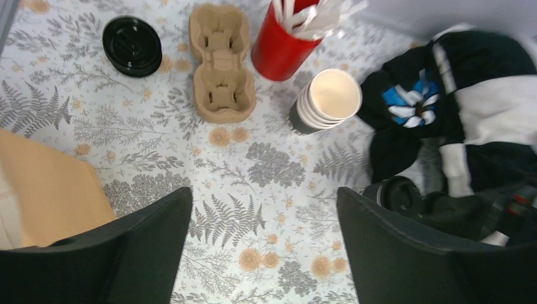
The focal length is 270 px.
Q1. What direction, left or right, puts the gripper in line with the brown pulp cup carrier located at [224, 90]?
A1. left

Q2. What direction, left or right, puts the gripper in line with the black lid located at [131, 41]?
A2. left

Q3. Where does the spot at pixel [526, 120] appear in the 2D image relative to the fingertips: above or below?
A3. above

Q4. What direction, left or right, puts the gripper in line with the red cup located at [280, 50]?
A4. right

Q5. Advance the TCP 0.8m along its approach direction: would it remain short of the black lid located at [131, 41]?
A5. no

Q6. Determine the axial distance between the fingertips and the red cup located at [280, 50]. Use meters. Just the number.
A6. 0.373

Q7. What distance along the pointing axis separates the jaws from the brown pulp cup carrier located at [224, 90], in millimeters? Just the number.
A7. 341

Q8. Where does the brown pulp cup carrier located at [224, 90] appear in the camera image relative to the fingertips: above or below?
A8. above

